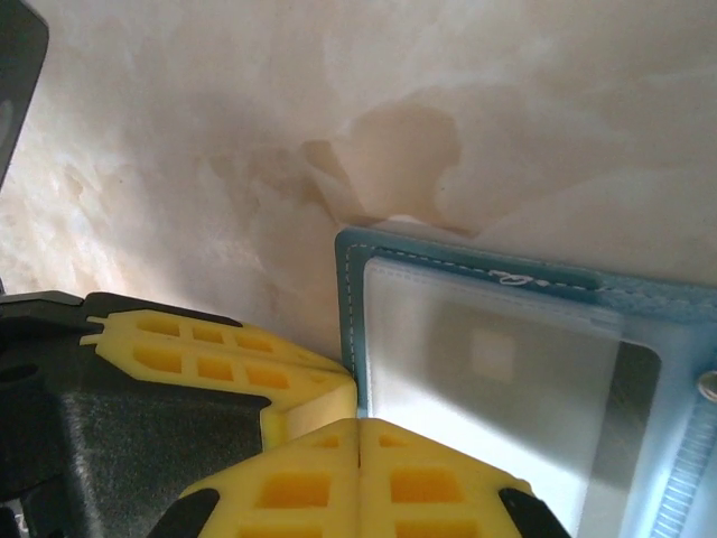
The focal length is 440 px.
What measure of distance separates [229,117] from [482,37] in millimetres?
69

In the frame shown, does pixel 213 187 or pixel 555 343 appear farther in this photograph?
pixel 213 187

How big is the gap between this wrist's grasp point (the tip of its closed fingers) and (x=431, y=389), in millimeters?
20

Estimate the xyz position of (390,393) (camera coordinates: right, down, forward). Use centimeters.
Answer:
(0.8, 3.0, 10.9)

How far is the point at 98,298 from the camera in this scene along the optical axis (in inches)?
4.30

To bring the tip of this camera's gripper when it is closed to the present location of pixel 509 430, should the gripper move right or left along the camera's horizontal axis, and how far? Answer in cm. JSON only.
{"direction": "right", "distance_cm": 3.1}

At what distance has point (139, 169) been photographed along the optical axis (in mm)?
149

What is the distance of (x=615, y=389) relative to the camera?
0.076 m

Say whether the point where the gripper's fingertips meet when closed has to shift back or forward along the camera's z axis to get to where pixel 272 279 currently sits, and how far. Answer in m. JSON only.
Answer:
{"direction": "forward", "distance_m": 0.038}

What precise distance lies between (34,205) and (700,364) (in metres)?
0.261

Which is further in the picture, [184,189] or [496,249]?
[184,189]

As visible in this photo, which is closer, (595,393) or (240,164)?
(595,393)

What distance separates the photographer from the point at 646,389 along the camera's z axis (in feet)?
0.242

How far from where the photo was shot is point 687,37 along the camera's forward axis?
6.0 centimetres

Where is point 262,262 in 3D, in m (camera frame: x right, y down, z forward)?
(-0.028, -0.003, 0.131)

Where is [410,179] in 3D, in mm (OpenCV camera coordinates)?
(11, -20, 93)

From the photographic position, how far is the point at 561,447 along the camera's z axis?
0.281 feet

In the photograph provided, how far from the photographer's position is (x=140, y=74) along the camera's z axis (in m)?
0.130

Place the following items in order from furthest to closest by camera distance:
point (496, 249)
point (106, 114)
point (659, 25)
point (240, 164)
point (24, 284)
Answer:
point (24, 284) > point (106, 114) > point (240, 164) > point (496, 249) > point (659, 25)

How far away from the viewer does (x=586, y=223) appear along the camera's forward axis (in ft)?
0.251

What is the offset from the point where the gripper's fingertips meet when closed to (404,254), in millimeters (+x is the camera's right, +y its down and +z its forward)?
(9, -39, 3)

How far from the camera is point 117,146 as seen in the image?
0.152 metres

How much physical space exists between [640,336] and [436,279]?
0.037 meters

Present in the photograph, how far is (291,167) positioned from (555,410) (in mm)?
80

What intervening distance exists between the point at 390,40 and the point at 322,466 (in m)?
0.078

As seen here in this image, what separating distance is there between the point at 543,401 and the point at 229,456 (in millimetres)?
61

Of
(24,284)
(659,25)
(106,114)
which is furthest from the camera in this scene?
(24,284)
